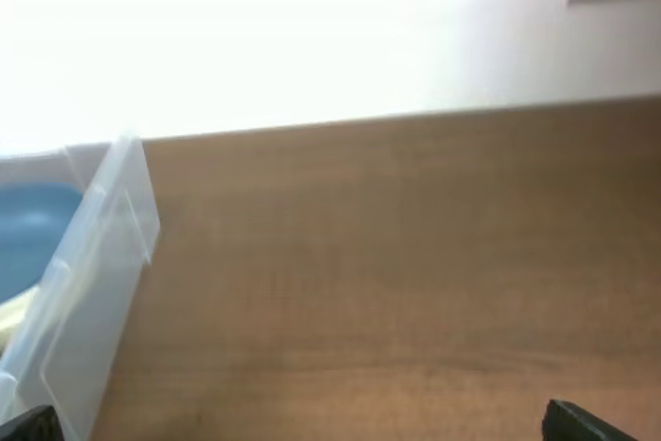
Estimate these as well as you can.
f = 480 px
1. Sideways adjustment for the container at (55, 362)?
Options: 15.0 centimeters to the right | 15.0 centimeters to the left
15.0 centimeters to the left
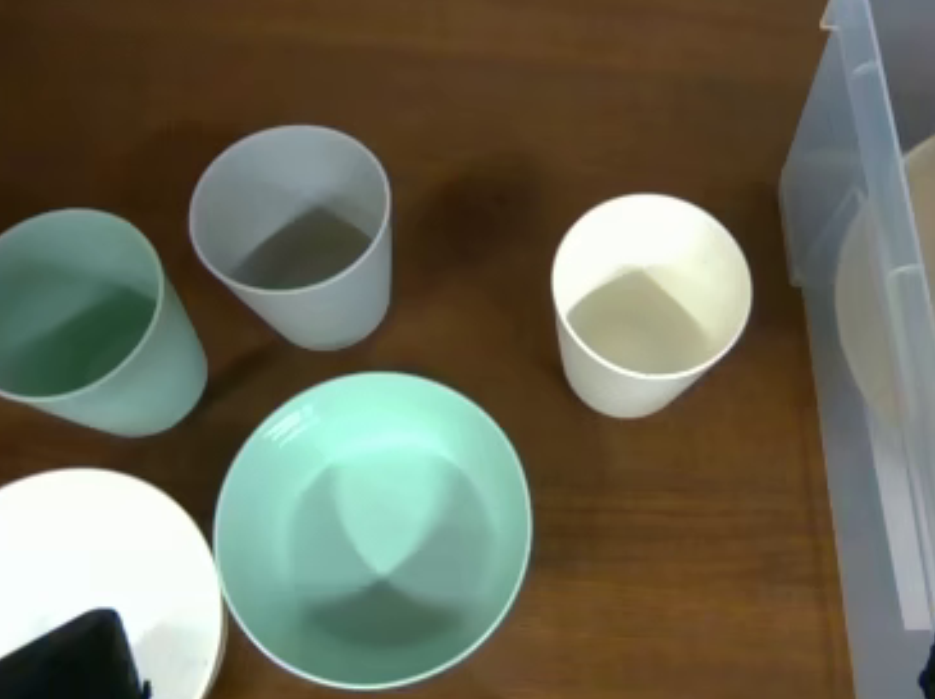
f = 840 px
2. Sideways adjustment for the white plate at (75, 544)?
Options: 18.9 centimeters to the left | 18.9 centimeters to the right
18.9 centimeters to the left
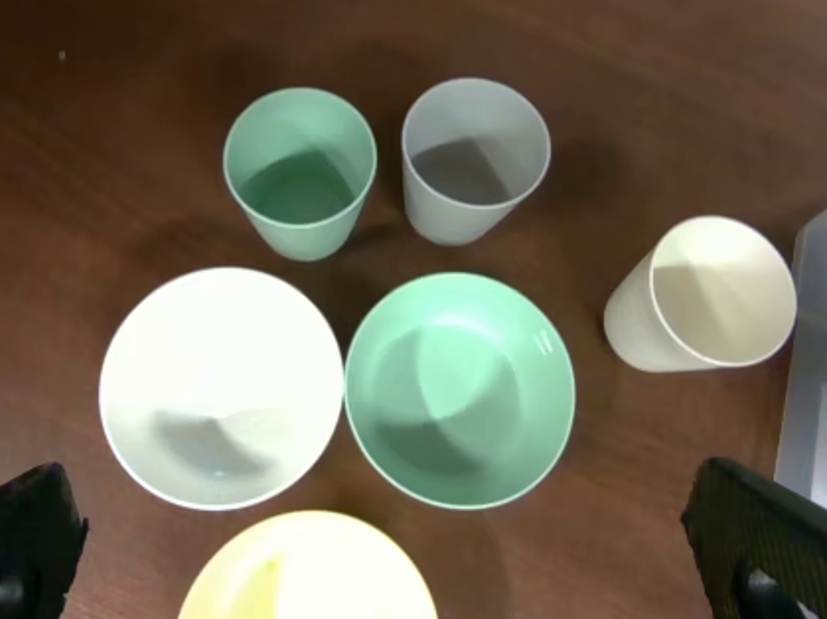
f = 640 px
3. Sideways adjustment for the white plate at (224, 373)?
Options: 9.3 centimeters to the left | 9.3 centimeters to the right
9.3 centimeters to the left
